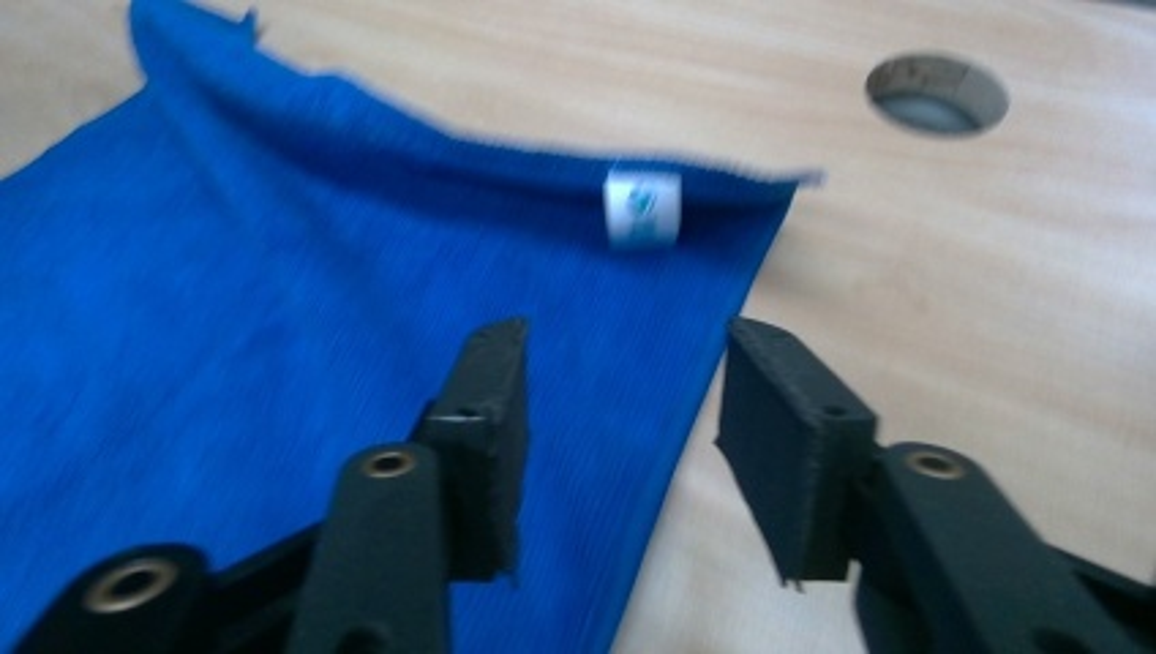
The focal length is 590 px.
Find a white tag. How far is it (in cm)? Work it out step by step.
Position in the image: (644, 194)
Edges: (606, 209), (680, 209)
Span in the image = 680 - 606 = 74 px
Real span ≈ 2.2 cm
Depth = focal length * real span / span in the image = 590 * 2.2 / 74 = 17.5 cm
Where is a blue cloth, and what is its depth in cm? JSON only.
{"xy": [265, 243], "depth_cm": 20.5}
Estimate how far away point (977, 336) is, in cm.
16.8
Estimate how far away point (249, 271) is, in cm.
20.1
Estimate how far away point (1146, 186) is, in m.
0.191
